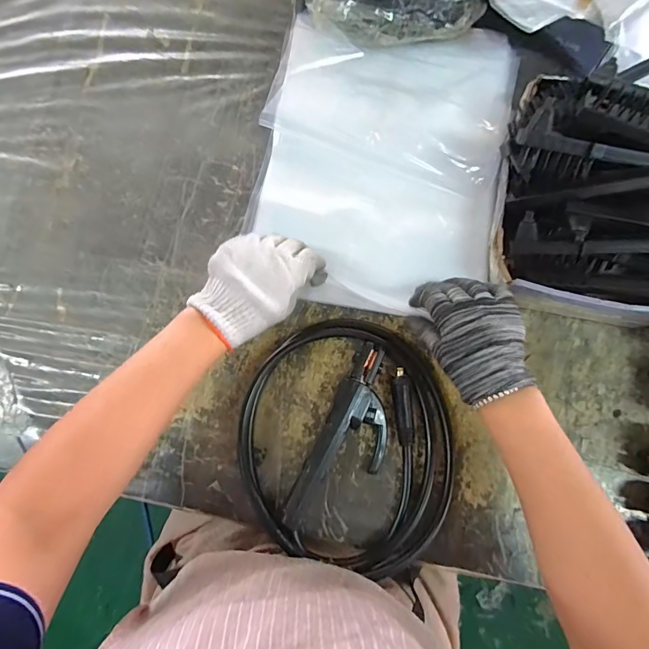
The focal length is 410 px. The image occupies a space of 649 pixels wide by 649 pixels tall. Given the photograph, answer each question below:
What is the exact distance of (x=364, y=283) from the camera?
458mm

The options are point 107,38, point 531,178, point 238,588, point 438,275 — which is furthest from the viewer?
point 107,38

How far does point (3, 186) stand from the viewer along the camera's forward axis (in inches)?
19.79

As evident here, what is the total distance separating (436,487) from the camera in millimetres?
416

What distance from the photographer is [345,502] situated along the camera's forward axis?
0.42m

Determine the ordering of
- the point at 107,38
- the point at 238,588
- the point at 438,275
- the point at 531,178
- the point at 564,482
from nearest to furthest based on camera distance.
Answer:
the point at 238,588 < the point at 564,482 < the point at 531,178 < the point at 438,275 < the point at 107,38

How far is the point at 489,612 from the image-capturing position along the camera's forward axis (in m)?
1.13

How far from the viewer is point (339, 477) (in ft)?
1.40

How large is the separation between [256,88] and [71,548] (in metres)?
0.53

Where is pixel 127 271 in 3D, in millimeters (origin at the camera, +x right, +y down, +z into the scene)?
(-232, -62, 479)

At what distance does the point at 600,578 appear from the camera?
0.27 m

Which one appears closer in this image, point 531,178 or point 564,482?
point 564,482

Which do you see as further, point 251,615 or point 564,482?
point 564,482

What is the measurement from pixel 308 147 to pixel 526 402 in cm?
35.9

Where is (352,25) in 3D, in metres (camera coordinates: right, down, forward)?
(0.033, -0.351, 0.477)

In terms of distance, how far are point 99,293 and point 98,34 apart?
36.7 cm

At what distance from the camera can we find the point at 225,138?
510mm

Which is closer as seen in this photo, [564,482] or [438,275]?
[564,482]

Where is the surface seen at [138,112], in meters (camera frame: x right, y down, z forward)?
(-0.237, -0.270, 0.517)

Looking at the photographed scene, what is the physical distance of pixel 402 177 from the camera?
464mm

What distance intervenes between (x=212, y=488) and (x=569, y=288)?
1.368 ft

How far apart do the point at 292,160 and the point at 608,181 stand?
32.5cm

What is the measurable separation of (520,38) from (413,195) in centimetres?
26.9
